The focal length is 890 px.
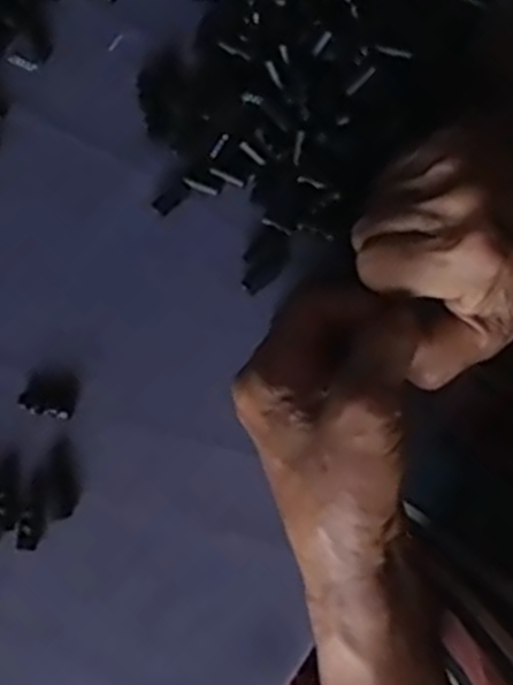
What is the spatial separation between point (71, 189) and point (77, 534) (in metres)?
0.158

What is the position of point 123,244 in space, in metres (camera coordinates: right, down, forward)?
(-0.063, -0.046, 0.417)

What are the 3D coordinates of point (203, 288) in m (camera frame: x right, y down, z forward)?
(-0.025, -0.026, 0.414)

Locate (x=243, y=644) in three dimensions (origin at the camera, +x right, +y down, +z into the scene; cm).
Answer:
(-0.6, 13.1, 41.0)

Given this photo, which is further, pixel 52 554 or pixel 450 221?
pixel 52 554

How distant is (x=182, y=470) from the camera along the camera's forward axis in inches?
16.39

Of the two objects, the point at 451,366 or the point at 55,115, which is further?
the point at 55,115

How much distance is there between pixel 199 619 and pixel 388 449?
5.84 inches

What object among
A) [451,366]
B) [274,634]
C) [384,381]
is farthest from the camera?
[274,634]

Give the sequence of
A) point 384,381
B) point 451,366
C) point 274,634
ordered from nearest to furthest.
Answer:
point 384,381 < point 451,366 < point 274,634

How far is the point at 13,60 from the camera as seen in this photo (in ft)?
1.396

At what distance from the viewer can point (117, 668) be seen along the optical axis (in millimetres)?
412

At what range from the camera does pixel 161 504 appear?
16.37 inches

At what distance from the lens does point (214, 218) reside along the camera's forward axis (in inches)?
16.39

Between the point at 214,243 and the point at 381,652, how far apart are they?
7.45 inches

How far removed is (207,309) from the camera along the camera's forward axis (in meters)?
0.413

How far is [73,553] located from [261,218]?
17.3 centimetres

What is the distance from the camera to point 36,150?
42.4cm

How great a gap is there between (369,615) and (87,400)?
164 mm

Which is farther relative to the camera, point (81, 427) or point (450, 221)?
point (81, 427)

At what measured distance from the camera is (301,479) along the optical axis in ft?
1.047

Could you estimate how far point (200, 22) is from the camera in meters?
0.421

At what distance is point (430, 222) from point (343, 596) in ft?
0.453
